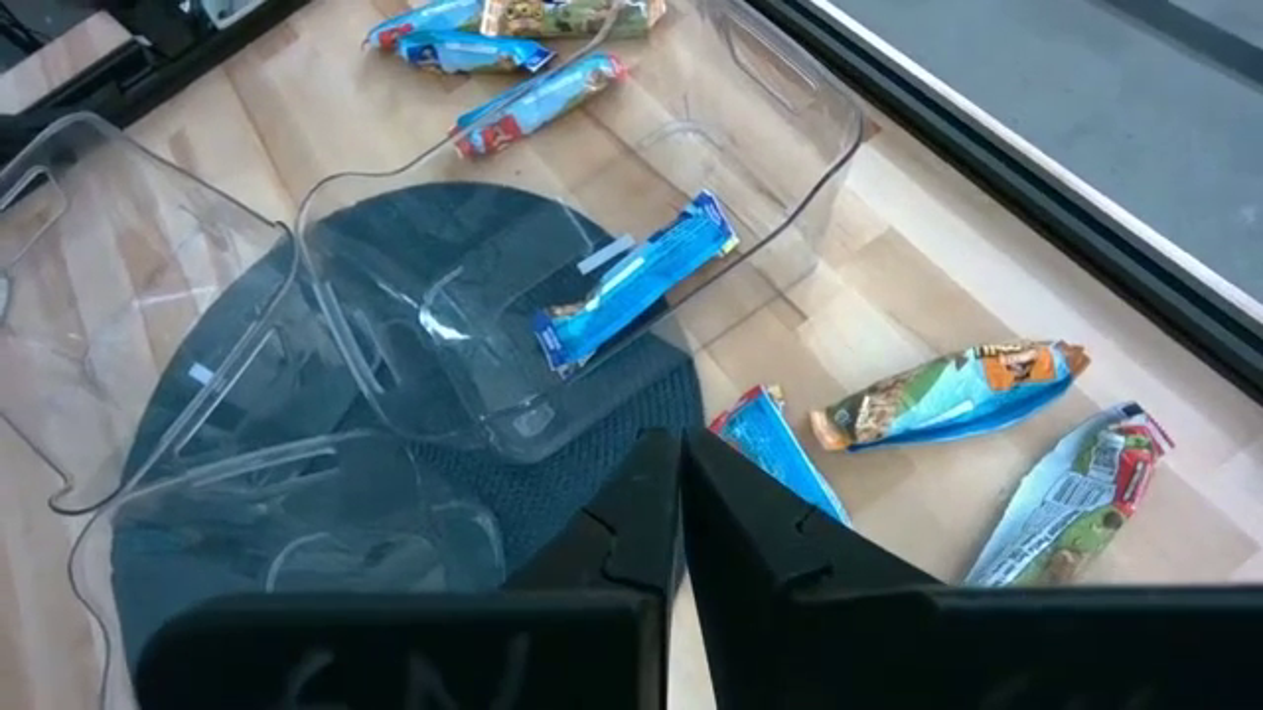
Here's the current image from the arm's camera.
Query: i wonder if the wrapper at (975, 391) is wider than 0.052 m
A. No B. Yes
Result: A
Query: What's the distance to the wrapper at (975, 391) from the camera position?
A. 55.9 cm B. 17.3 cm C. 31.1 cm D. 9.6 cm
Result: C
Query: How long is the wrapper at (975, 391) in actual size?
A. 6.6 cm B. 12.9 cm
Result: B
